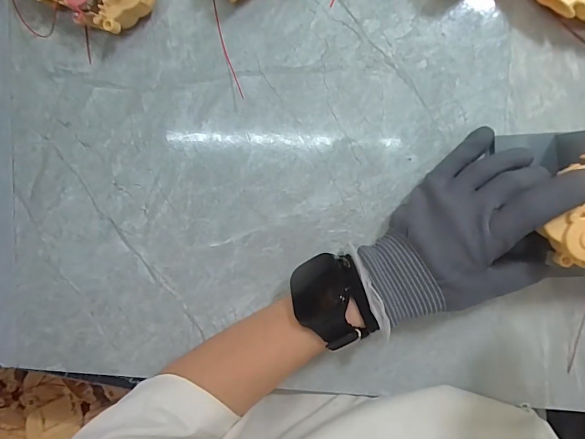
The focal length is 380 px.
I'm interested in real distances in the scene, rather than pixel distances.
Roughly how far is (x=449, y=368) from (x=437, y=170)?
6.36 inches

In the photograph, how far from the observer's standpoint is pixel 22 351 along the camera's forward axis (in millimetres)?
352

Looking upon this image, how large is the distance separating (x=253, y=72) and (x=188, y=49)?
5.7 centimetres

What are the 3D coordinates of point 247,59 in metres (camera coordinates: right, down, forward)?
(-0.035, -0.128, 0.295)

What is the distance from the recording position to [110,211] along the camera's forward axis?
1.062 feet

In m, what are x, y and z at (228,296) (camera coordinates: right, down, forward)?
(-0.052, 0.063, 0.324)

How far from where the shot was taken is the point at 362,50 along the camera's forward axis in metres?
0.284

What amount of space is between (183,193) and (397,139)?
0.178 meters

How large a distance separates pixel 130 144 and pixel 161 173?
36mm

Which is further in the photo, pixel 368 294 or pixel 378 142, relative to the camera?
pixel 378 142

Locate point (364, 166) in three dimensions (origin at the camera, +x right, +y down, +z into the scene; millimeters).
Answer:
(57, -43, 296)

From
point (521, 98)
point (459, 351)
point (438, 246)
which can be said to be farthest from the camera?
point (459, 351)

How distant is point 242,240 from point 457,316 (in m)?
0.183

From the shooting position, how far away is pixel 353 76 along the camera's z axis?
28.7 cm

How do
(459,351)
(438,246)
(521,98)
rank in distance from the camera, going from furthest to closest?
(459,351)
(521,98)
(438,246)

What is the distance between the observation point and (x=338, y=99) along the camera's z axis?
0.955 ft

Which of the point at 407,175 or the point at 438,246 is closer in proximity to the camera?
the point at 438,246

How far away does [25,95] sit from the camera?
32.1 cm

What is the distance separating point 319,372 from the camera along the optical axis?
1.053ft

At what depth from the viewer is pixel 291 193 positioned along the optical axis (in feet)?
1.001

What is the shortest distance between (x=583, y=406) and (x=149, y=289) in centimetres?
36.1

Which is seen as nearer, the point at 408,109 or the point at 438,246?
the point at 438,246

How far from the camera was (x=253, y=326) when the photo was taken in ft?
0.928
